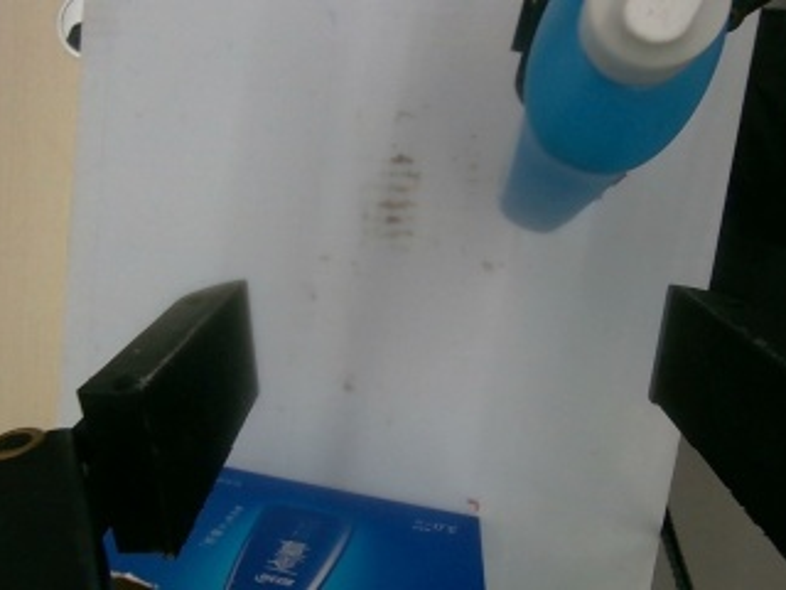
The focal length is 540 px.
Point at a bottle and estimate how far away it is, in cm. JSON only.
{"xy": [622, 60], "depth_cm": 12.9}
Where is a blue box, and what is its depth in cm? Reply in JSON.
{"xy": [291, 534], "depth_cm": 35.1}
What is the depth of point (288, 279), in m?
0.42
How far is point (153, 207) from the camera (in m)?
0.42
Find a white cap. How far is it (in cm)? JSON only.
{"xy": [644, 35], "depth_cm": 12.3}
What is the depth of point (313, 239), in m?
0.41
